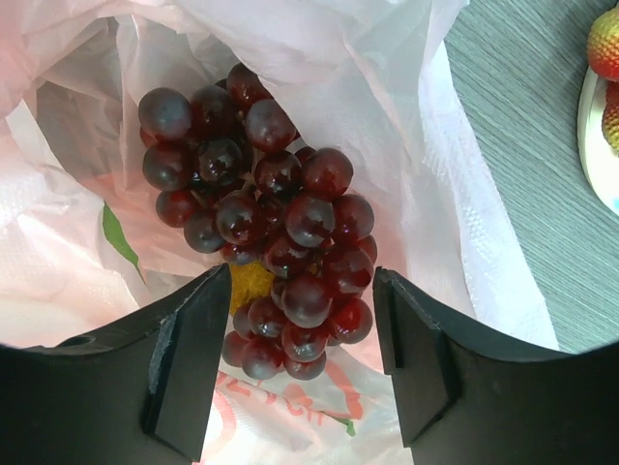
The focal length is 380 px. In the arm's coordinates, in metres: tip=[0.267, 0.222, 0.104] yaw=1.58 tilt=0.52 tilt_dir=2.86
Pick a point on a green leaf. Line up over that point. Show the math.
Green leaf: at (112, 230)
Spot straight below the gripper: (303, 277)
Offset right in the image ≈ -0.066 m
Offset up in the image ≈ 0.025 m
Image right, in the arm's axes = (cos(yaw), sin(yaw)) = (cos(1.58), sin(1.58)) = (-0.009, 1.000)
Image up, in the arm's axes = (-sin(yaw), cos(yaw)) = (-1.000, -0.009)
Move = offset right × image right + offset up × image up = -0.066 × (-0.009, 1.000) + 0.025 × (-1.000, -0.009) = (-0.024, -0.066) m
Goal = tip + move = (0.267, 0.222) + (-0.024, -0.066) = (0.243, 0.156) m
Distance to move = √((-0.024)² + (-0.066)²) = 0.070 m
Lined up to begin with (within 0.02 m)? 0.070 ≥ 0.02, so no
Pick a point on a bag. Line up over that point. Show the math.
Bag: at (56, 183)
Spot straight below the gripper: (303, 277)
Offset right in the image ≈ -0.075 m
Offset up in the image ≈ 0.044 m
Image right, in the arm's axes = (cos(yaw), sin(yaw)) = (cos(1.58), sin(1.58)) = (-0.009, 1.000)
Image up, in the arm's axes = (-sin(yaw), cos(yaw)) = (-1.000, -0.009)
Move = offset right × image right + offset up × image up = -0.075 × (-0.009, 1.000) + 0.044 × (-1.000, -0.009) = (-0.043, -0.075) m
Goal = tip + move = (0.267, 0.222) + (-0.043, -0.075) = (0.224, 0.147) m
Distance to move = √((-0.043)² + (-0.075)²) = 0.086 m
Lined up to begin with (within 0.02 m)? 0.086 ≥ 0.02, so no
